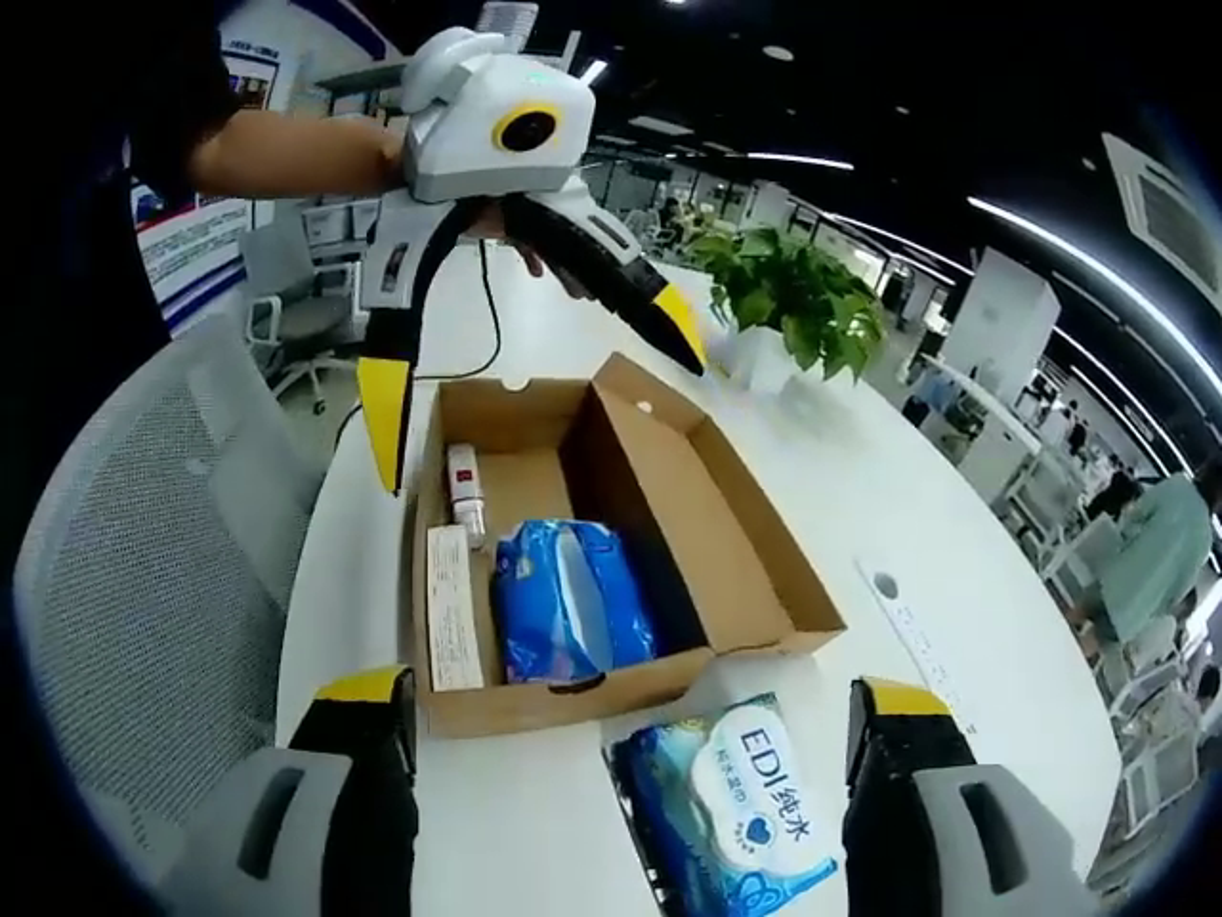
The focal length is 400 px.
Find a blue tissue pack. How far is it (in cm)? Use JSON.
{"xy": [569, 610], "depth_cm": 23.4}
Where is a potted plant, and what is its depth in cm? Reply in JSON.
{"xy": [783, 287], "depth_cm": 54.6}
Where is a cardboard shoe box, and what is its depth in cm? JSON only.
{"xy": [617, 449], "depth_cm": 32.6}
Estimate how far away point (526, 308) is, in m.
0.780
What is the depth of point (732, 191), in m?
5.089
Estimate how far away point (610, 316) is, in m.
0.839
